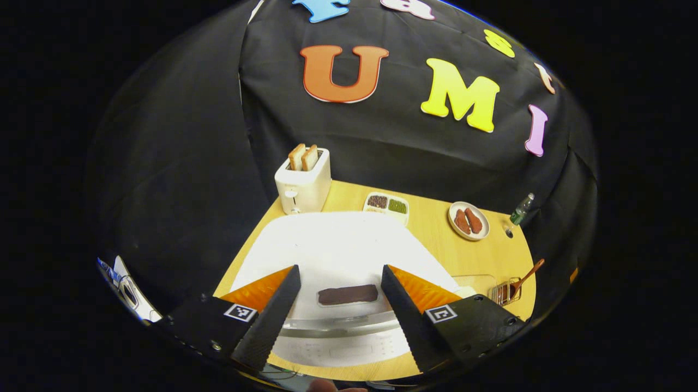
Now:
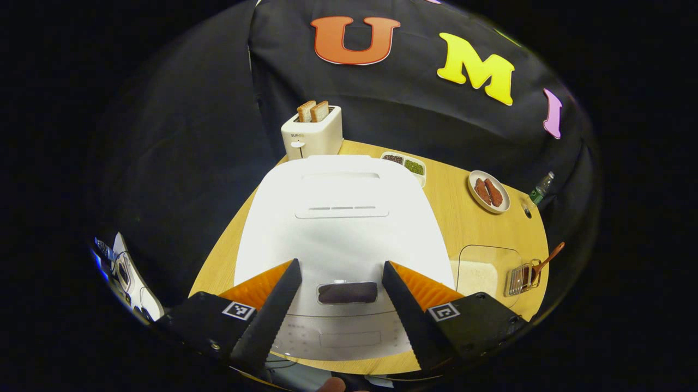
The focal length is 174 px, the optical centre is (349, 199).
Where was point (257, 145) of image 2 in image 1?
[250, 183]
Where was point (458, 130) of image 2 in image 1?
[440, 165]
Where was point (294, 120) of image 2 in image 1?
[286, 166]
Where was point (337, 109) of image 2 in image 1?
[325, 153]
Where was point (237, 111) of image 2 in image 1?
[229, 148]
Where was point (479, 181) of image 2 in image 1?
[459, 211]
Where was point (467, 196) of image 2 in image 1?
[447, 229]
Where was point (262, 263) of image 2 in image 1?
hidden
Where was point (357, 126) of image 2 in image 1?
[344, 166]
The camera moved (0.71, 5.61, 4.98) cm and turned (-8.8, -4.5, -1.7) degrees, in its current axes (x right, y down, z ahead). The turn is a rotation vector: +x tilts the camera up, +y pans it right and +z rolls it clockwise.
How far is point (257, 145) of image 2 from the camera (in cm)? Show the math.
In image 1: (250, 183)
Lens distortion: too large to triangulate
Depth ≈ 65.2 cm
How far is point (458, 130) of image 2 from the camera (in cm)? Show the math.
In image 1: (440, 165)
Lens distortion: too large to triangulate
Depth ≈ 51.3 cm
